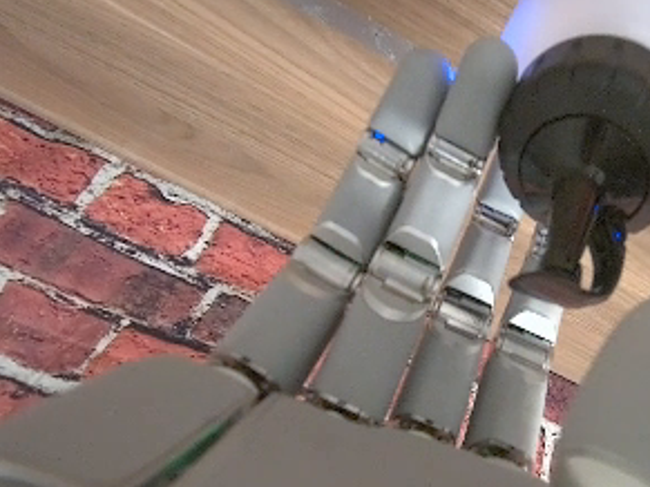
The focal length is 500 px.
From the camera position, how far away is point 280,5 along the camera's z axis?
14.75 inches

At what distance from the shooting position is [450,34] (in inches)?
12.69

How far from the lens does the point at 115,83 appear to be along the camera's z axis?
1.690 ft

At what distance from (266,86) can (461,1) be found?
17.4cm

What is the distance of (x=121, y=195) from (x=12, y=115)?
0.126 meters

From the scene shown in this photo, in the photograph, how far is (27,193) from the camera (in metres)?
0.569

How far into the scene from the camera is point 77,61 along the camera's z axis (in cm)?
52.0

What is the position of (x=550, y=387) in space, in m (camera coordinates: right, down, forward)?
(0.249, 0.148, 0.503)

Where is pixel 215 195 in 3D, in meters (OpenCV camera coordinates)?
(-0.098, -0.041, 0.567)

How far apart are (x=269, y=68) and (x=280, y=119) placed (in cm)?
4.1

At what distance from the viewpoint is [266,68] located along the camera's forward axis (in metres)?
0.419

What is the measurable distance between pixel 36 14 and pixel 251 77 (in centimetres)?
17.9

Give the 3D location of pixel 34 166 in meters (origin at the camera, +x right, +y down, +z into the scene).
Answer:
(-0.252, -0.060, 0.586)

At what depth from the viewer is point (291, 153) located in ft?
1.543

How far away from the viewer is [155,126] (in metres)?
0.532

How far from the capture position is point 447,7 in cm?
31.2
